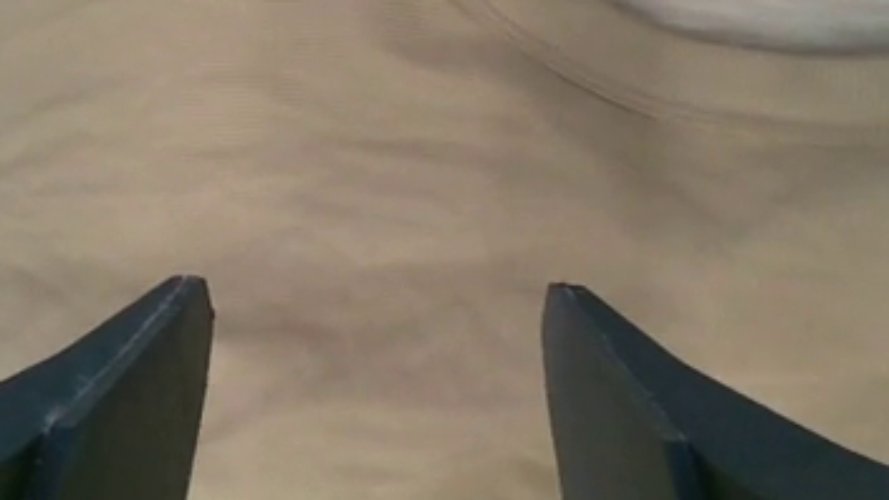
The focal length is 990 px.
How far do the fingertips need to slide left or right to match up with the ochre cloth seen at (6, 104), in m? Answer in JSON. Count right as positive. -> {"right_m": -0.136}
What distance is the ochre cloth seen at (6, 104) from the camera at, in m? Answer in JSON. -> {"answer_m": 0.358}
